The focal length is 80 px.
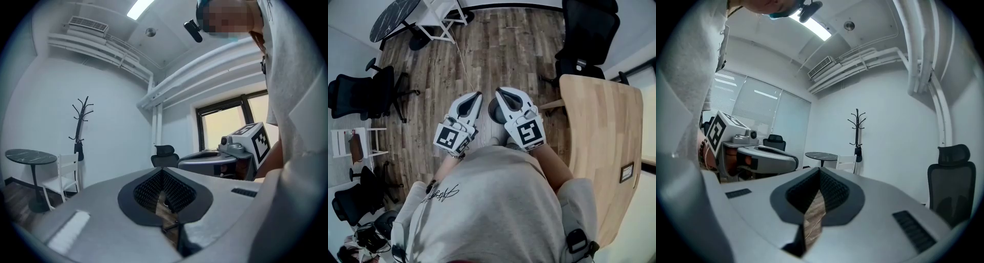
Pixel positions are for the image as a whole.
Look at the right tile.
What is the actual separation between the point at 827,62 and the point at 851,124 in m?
1.653

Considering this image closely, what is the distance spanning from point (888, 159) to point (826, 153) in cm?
138.4

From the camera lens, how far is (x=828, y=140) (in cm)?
212.4

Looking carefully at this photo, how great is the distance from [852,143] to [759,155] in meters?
1.719

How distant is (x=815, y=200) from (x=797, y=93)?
284.3cm

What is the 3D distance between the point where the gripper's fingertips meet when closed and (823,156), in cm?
156.9

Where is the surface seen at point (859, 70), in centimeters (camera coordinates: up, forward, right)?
(137.6, 146.3, 94.7)

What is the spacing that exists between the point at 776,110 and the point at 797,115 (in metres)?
0.678

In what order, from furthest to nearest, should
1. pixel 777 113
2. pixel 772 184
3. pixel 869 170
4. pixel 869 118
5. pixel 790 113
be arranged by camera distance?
pixel 790 113, pixel 777 113, pixel 869 118, pixel 869 170, pixel 772 184

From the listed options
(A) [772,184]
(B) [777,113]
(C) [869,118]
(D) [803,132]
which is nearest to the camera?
(A) [772,184]

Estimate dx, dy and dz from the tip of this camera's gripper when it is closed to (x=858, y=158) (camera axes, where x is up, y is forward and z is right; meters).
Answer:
(-0.481, 1.159, 0.711)

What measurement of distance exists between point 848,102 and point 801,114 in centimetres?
150.7

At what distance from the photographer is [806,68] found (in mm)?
2408

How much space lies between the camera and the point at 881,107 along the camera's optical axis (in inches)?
49.97

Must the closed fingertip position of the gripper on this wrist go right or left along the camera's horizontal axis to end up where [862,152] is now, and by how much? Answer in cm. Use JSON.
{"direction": "right", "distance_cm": 87.8}

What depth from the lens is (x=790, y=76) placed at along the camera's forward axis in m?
2.155

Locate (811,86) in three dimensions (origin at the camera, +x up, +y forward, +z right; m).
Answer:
(1.651, 2.735, -0.342)

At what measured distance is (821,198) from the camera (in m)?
1.110

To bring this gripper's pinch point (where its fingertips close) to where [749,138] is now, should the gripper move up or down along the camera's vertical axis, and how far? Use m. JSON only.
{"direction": "up", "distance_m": 0.033}

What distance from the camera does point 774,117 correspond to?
75.85 inches

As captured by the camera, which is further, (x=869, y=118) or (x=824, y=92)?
(x=824, y=92)

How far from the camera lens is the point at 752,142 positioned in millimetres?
138

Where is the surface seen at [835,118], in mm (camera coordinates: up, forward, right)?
(310, 2109, 437)

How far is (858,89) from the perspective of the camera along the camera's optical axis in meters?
1.735

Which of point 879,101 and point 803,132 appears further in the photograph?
point 803,132

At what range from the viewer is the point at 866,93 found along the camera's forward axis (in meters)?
1.568

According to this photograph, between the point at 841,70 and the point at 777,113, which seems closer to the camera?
the point at 841,70
